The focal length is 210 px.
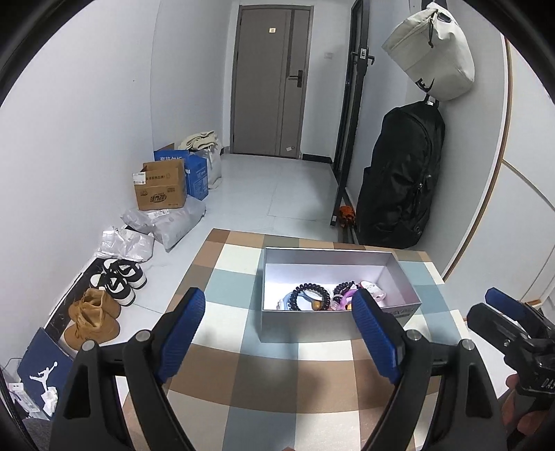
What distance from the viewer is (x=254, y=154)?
2442mm

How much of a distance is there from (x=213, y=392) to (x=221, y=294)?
5.19 inches

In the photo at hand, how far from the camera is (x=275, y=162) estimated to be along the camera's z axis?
87.80 inches

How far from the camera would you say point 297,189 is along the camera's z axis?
1655 millimetres

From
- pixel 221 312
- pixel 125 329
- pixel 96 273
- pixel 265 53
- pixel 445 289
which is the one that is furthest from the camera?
pixel 265 53

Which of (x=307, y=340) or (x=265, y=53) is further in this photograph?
(x=265, y=53)

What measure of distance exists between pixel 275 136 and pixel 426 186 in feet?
7.138

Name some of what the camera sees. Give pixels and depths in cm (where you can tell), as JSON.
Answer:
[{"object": "black bead bracelet", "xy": [312, 296]}, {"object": "grey box", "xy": [332, 320], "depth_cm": 19.5}, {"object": "checkered tablecloth", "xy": [277, 381], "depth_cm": 17.9}]

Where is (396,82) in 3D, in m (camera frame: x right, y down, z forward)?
(0.531, -0.686, 0.649)

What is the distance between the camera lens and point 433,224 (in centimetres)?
47.6

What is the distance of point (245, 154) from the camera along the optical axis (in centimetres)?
243.6

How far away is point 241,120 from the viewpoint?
2.217 meters

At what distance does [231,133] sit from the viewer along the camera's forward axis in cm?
229.5

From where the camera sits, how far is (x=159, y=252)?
0.923 metres

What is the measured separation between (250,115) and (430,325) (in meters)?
2.536

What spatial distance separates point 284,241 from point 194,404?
29.4cm

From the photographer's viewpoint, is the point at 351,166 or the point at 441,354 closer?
the point at 441,354

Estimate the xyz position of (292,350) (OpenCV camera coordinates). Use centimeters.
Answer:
(1.7, 12.5, 21.1)
